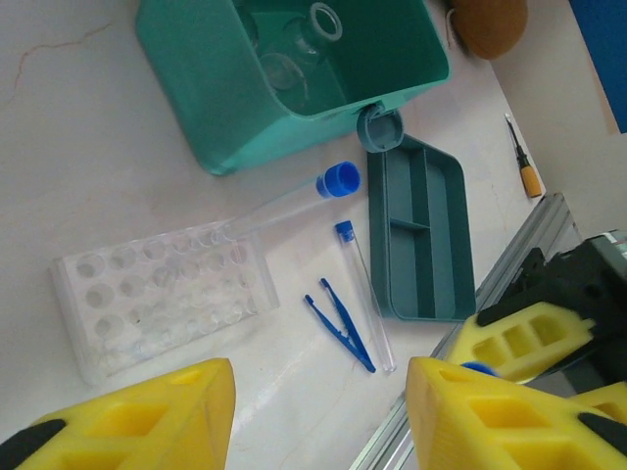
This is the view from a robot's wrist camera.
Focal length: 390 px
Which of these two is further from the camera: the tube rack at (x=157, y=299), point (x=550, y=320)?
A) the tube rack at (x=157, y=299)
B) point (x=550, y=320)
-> A)
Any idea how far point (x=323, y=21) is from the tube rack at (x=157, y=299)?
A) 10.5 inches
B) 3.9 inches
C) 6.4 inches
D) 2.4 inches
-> A)
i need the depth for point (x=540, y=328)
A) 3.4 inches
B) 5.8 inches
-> B)
